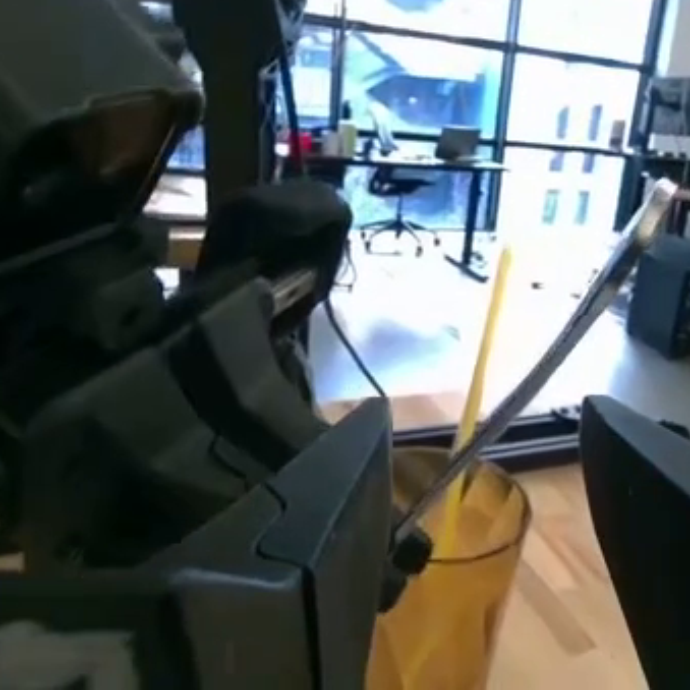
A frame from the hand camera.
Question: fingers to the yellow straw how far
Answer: 22 centimeters

